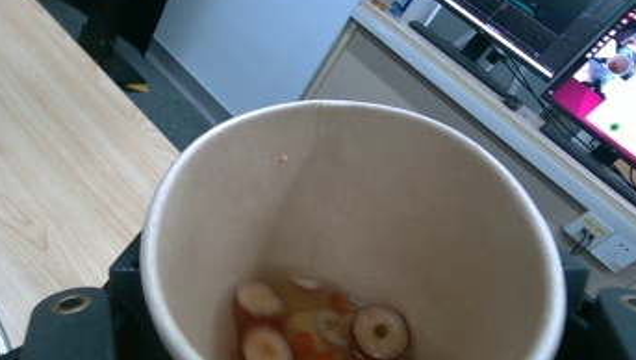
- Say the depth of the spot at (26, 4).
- 51.3 cm
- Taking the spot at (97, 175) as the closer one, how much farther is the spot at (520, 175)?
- 86.0 cm
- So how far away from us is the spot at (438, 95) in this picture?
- 131.2 cm
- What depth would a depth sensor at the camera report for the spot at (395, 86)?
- 137.4 cm
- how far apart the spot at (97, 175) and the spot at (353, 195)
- 33.4 cm
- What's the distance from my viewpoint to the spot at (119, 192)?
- 36.9 cm
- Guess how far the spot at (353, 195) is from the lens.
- 11.5 cm
